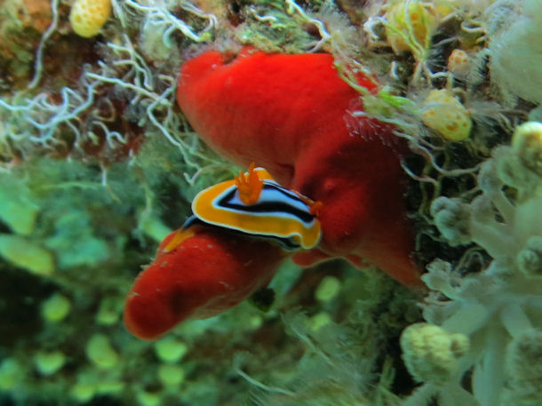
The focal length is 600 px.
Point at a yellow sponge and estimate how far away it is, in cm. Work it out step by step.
Pixel: (446, 115)
Edges: (427, 95), (466, 137)
Apparent span = sqrt((466 - 427)^2 + (137 - 95)^2) = 57 px
True span ≈ 1.8 cm
Distance = focal length * true span / apparent span = 600 * 1.8 / 57 = 18.9 cm
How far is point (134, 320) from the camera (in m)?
0.185
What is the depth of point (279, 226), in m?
0.195
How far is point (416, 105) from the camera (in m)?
0.194
